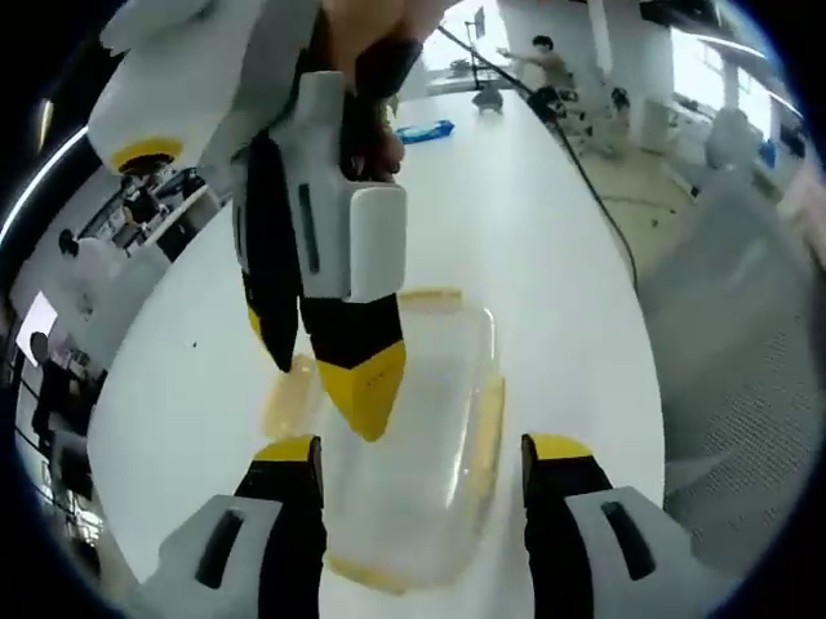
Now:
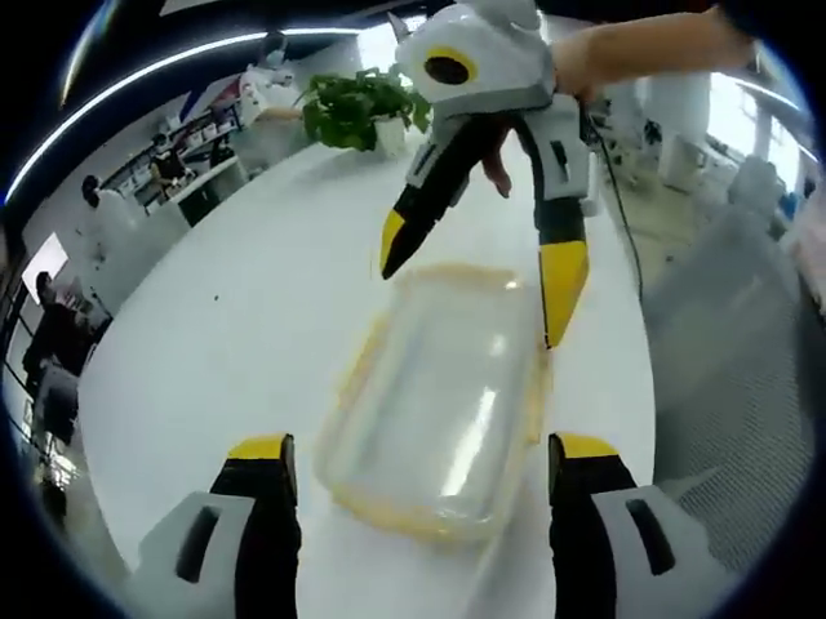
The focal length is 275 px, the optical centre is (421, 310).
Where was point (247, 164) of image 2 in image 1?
[217, 190]
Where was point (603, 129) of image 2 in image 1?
[569, 102]
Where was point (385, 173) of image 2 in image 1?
hidden
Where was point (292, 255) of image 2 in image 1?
hidden
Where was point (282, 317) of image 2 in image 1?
[255, 361]
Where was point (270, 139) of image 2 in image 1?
hidden
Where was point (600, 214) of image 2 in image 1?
[579, 194]
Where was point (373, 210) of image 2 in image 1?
hidden
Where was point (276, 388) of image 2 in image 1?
[259, 438]
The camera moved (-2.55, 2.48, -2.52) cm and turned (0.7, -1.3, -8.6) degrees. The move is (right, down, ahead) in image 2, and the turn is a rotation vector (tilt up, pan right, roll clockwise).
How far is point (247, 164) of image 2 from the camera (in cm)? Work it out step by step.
Match in image 1: (217, 190)
Lens distortion: too large to triangulate
Estimated depth ~ 144.9 cm
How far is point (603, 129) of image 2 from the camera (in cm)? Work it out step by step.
Match in image 1: (569, 102)
Lens distortion: too large to triangulate
Estimated depth ~ 205.4 cm
